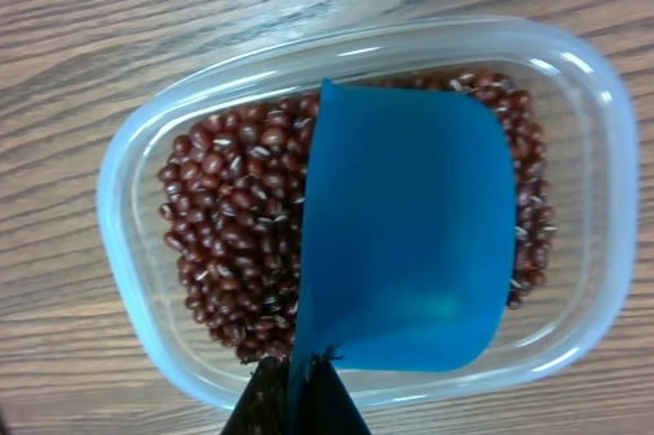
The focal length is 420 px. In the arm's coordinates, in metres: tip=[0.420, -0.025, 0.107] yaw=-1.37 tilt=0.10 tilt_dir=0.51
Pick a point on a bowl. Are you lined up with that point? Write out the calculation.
Bowl: pixel (551, 331)
Spot straight below the gripper: (315, 221)
Error right in the picture ≈ 0.122 m
Error up in the picture ≈ -0.057 m
Picture right, in the arm's axes = (cos(yaw), sin(yaw)) = (cos(-1.37), sin(-1.37)) = (0.199, -0.980)
Picture up, in the arm's axes = (-sin(yaw), cos(yaw)) = (0.980, 0.199)
Move = error right * picture right + error up * picture up = 0.122 * (0.199, -0.980) + (-0.057) * (0.980, 0.199) = (-0.032, -0.131) m
New position = tip + move = (0.420, -0.025) + (-0.032, -0.131) = (0.388, -0.156) m
Length of the move = sqrt((-0.032)^2 + (-0.131)^2) = 0.135 m
Lined up (within 0.02 m)? 0.135 >= 0.02, so no
